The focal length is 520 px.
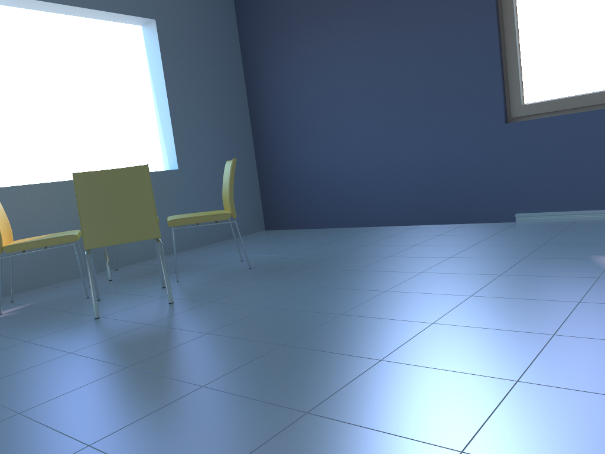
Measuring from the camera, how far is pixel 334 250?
358 cm

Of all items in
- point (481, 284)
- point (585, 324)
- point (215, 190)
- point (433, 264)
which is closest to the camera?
point (585, 324)

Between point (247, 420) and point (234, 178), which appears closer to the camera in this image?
point (247, 420)

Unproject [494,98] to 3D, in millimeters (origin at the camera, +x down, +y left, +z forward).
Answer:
(-919, -1376, 3749)

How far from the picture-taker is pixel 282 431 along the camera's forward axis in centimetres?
119

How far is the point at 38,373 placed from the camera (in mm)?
1815

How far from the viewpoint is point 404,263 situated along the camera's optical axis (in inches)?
112

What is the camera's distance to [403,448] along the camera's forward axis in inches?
41.9

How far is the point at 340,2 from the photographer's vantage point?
4400 millimetres

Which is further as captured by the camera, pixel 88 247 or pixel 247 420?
pixel 88 247

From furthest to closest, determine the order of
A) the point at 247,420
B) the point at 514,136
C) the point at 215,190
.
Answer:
1. the point at 215,190
2. the point at 514,136
3. the point at 247,420

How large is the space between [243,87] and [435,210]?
2313 millimetres

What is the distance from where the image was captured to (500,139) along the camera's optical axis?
377cm

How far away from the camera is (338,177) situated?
4710 millimetres

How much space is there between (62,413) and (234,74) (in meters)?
4.17

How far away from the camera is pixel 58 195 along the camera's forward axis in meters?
3.75

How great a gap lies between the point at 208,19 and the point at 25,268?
2756mm

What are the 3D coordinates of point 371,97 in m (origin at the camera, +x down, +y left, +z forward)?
(-1.08, -0.57, 4.37)

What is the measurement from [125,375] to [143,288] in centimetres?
147

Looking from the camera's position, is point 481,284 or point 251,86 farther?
point 251,86

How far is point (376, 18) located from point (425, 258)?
2.25 m

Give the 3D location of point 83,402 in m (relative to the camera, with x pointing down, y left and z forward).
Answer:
(0.51, 0.63, 1.51)

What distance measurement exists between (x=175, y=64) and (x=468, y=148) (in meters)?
2.57
